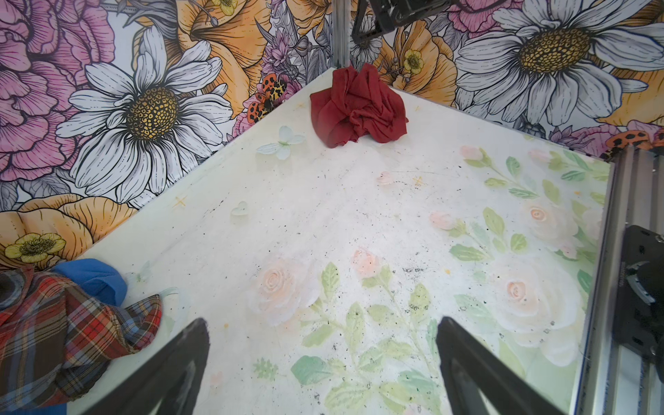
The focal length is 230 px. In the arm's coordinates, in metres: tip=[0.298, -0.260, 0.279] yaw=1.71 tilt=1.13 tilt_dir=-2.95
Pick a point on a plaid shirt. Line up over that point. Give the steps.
Plaid shirt: at (63, 333)
Where the gripper would land: (340, 376)
Gap right in the picture ≈ -0.352 m
Gap up in the picture ≈ 0.042 m
Picture right, in the arm's axes = (cos(yaw), sin(yaw)) = (cos(1.71), sin(1.71)) = (-0.139, 0.990)
Picture up, in the arm's axes = (-sin(yaw), cos(yaw)) = (-0.990, -0.139)
Move = gap right × picture right + gap up × picture up = -0.352 × (-0.139, 0.990) + 0.042 × (-0.990, -0.139) = (0.007, -0.354) m
New position = tip + move = (0.298, -0.260) + (0.007, -0.354) = (0.305, -0.614) m
Length of the move = √(0.007² + (-0.354)²) = 0.354 m
Already lined up (within 0.02 m)? 0.354 ≥ 0.02, so no
